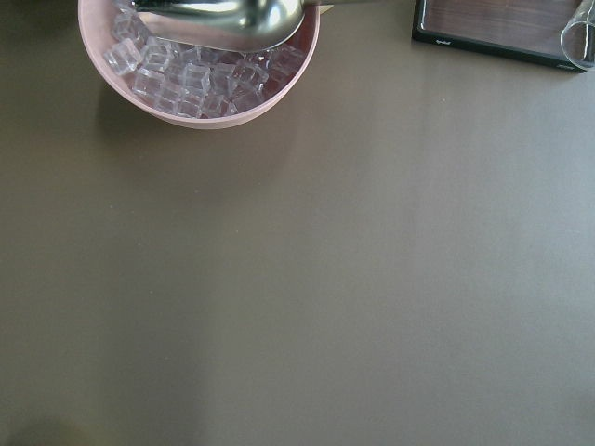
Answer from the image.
From where the picture was taken, point <481, 183> is about 462 mm away.
The camera is separated from point <508, 156> by 468 mm.
The distance from the camera to point <382, 102> is 462 mm.
